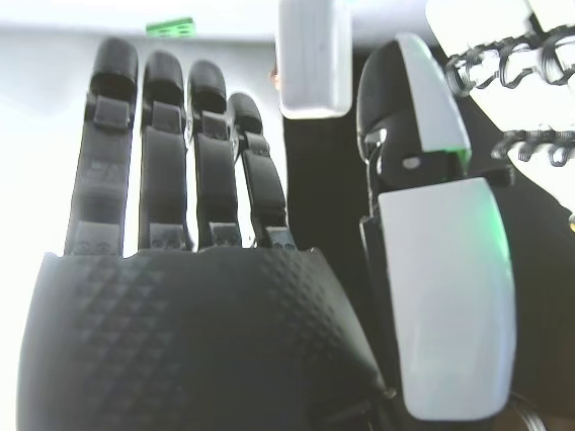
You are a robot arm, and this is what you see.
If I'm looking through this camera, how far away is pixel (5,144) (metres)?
0.288 m
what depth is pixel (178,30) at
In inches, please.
12.7 in
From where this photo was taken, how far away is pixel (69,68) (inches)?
12.6 in
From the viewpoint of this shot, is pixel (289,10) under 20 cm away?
Yes
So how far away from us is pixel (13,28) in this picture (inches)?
11.1 in
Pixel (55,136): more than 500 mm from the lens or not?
No
